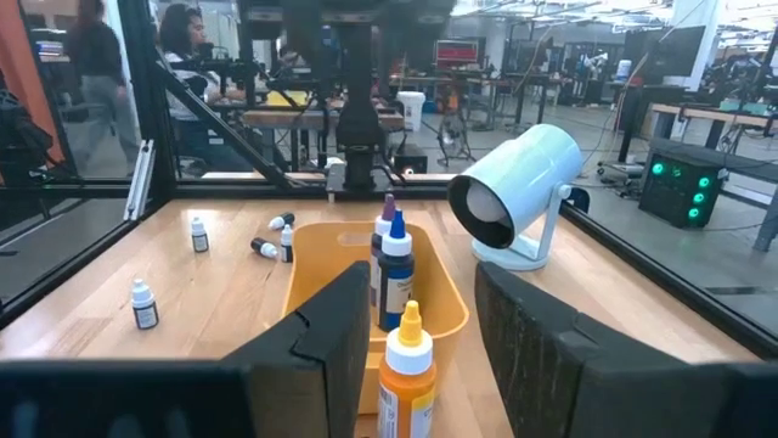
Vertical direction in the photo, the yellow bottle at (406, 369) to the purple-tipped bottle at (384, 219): up.
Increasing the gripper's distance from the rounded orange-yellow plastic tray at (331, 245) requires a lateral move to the right.
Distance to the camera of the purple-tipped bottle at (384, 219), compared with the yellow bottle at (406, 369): farther.
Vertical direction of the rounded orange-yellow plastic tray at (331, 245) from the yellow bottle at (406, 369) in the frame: up
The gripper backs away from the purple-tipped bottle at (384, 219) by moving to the right.
